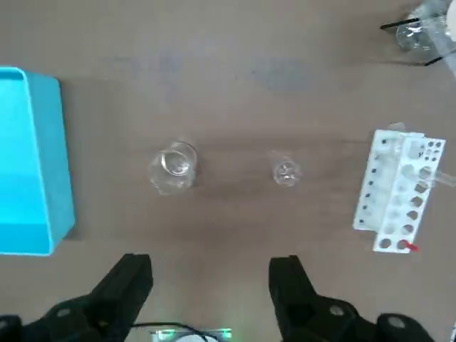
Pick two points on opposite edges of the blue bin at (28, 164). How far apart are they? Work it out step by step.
True size ~ 31.9 cm
Opposite edges: (37, 74), (37, 255)
Apparent size = 255 - 74 = 181 px
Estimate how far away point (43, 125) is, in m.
0.46
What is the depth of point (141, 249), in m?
0.61
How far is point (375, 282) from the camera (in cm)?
65.9
